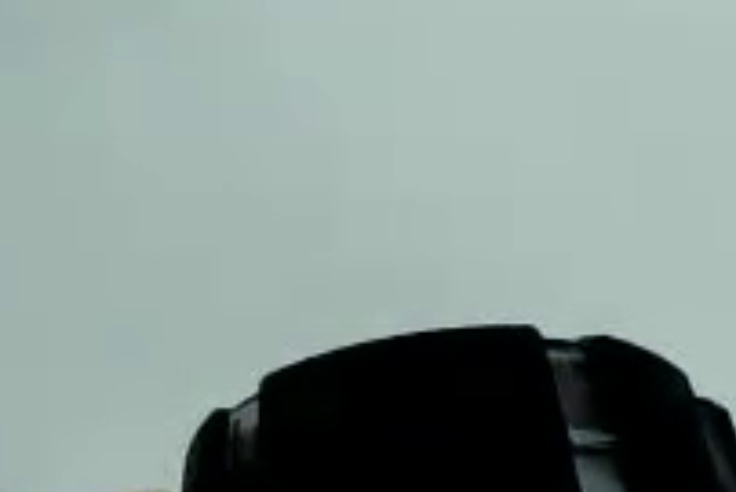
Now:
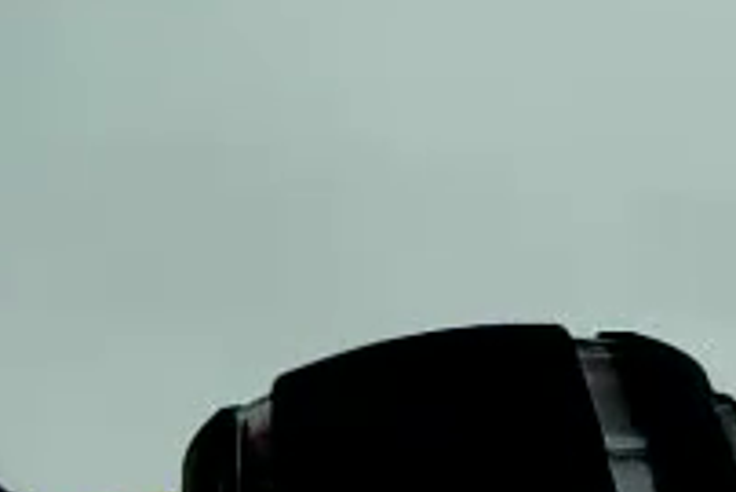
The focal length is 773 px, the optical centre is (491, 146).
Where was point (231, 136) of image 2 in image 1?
[241, 175]
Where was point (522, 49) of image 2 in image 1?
[531, 65]
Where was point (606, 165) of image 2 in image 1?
[619, 172]
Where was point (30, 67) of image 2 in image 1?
[48, 125]
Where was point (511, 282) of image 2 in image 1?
[522, 295]
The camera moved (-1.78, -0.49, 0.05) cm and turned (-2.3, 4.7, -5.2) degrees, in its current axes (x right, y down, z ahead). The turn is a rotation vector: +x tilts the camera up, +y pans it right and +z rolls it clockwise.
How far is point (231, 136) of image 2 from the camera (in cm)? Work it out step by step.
Same point in image 1: (241, 175)
Lens distortion: too large to triangulate
Depth by eye ≈ 21.7 cm
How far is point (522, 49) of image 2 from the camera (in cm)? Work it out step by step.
Same point in image 1: (531, 65)
Lens distortion: small
Corrected for the turn = (531, 65) rotated by (2.3, -4.7, 5.2) degrees = (476, 35)
Disparity in x = 476 − 522 = -46 px
Pixels from centre = 476 − 491 = -15 px
Depth = (focal length × move right − pixels from centre × move ahead) ÷ disparity = (773 × (-1.78) − (-15) × 0.05) ÷ (-46) = (-1375.94 − (-0.75)) ÷ (-46) = -1375.19 ÷ (-46) = 29.9 cm
